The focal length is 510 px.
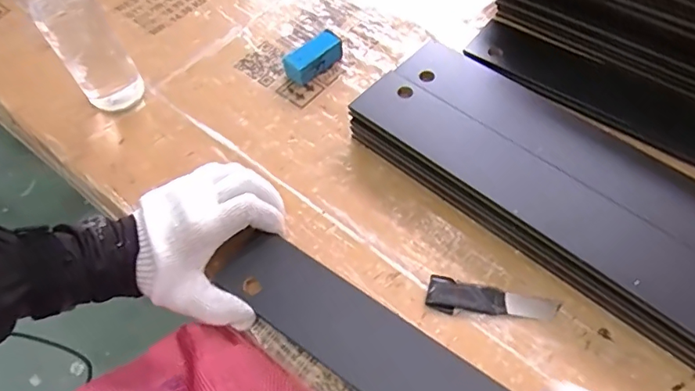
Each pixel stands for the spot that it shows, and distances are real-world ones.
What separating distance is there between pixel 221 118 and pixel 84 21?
142 mm

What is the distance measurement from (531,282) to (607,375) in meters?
0.083

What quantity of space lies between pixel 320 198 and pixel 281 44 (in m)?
0.194

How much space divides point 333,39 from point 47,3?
0.254m

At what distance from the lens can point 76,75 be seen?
489 millimetres

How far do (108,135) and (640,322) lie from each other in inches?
19.26

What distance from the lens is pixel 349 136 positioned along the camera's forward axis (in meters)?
0.489

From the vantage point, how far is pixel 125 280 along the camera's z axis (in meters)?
0.391

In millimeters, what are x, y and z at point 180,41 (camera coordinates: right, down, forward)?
(-187, -173, 572)

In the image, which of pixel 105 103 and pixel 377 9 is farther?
pixel 377 9

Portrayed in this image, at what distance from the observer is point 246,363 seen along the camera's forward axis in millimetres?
495

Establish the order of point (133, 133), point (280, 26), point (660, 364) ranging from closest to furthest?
point (660, 364) → point (133, 133) → point (280, 26)

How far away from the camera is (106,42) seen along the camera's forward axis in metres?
0.473

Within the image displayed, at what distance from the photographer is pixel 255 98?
0.519 m

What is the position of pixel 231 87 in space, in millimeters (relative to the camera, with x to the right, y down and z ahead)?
(-120, -111, 528)

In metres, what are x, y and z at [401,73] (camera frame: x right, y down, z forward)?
(0.051, -0.116, 0.484)

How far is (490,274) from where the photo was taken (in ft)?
1.349

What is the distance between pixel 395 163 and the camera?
470 millimetres

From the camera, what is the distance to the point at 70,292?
1.205ft

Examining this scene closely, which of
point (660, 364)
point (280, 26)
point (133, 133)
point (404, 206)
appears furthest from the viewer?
point (280, 26)

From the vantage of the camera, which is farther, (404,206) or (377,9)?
(377,9)

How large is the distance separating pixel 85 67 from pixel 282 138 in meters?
0.198

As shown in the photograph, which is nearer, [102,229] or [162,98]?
[102,229]
